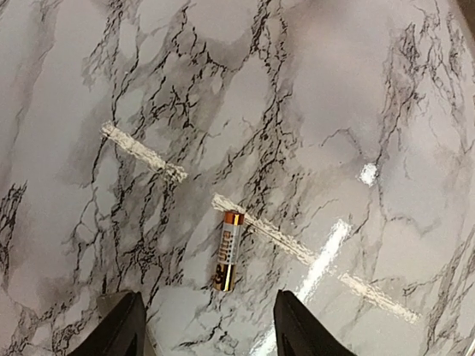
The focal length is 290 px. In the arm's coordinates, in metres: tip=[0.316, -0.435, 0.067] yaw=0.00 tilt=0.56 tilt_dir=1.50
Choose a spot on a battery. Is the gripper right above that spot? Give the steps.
Battery: at (228, 251)
Going straight down, the gripper lands at: (205, 268)
Offset right in the picture ≈ 0.012 m
Offset up in the picture ≈ 0.012 m
Picture right, in the arm's axes = (cos(yaw), sin(yaw)) = (cos(0.00), sin(0.00)) = (1.000, 0.000)
Picture up, in the arm's axes = (-sin(yaw), cos(yaw)) = (0.000, 1.000)
Move = offset right × picture right + offset up × picture up = 0.012 × (1.000, 0.000) + 0.012 × (0.000, 1.000) = (0.012, 0.012) m
Goal = tip + move = (0.316, -0.435) + (0.012, 0.012) = (0.328, -0.423) m
Length of the move = √(0.012² + 0.012²) = 0.017 m
Lined up (within 0.02 m)? 0.017 < 0.02, so yes
